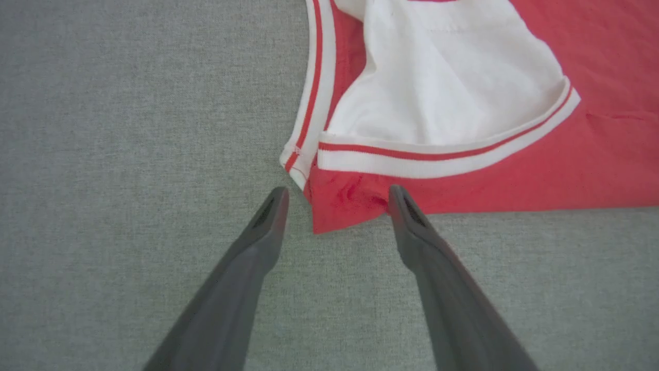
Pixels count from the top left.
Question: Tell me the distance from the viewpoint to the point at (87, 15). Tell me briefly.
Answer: Relative to the camera, the point at (87, 15) sits at a depth of 0.153 m.

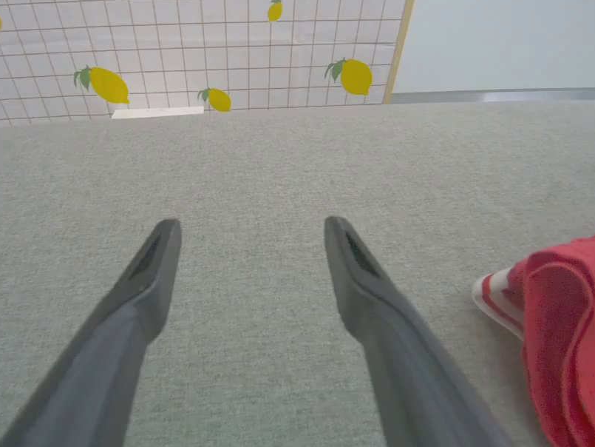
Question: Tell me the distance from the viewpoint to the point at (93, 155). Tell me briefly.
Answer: Relative to the camera, the point at (93, 155) sits at a depth of 0.284 m.

